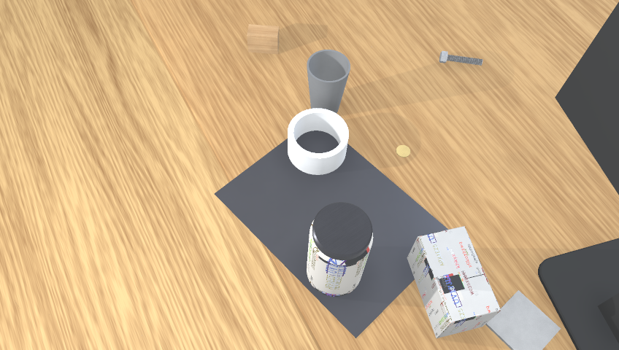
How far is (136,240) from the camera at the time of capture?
1529 mm

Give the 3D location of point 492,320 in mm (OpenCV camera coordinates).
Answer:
(248, 198, 734)

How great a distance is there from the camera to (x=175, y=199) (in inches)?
63.02

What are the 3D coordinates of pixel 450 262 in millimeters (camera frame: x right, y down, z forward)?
(182, 113, 698)

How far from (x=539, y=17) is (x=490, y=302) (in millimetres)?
638

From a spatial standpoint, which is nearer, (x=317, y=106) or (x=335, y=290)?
(x=335, y=290)

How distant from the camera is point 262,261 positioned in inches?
59.46

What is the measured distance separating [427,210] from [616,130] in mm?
275

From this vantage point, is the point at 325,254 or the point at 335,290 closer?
the point at 325,254

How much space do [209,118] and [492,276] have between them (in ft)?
1.658

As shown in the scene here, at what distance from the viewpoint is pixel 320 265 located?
666mm

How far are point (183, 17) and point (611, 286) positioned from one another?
84.1 centimetres

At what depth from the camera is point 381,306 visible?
0.742m

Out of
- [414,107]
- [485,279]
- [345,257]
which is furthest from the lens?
[414,107]

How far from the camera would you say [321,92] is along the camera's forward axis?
0.838m

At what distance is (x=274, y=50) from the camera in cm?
96.8

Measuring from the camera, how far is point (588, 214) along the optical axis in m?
0.830
